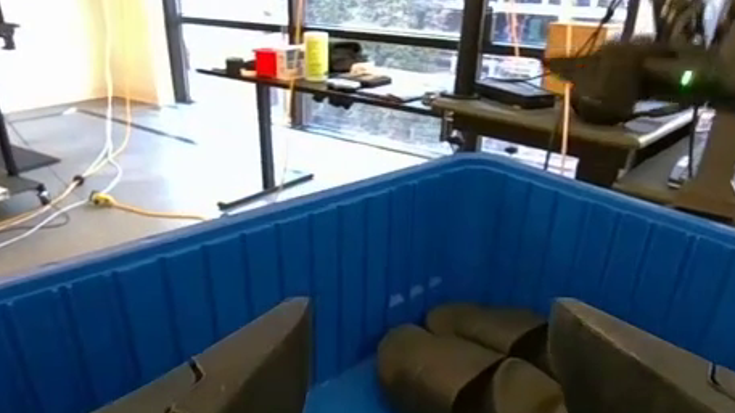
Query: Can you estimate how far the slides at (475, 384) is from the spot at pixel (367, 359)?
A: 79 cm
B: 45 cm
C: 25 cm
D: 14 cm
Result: D
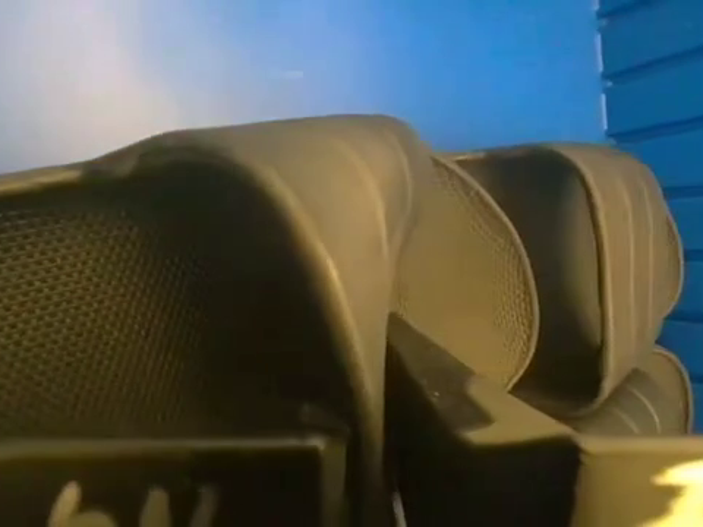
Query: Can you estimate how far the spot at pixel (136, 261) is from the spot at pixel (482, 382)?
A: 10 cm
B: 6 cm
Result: B
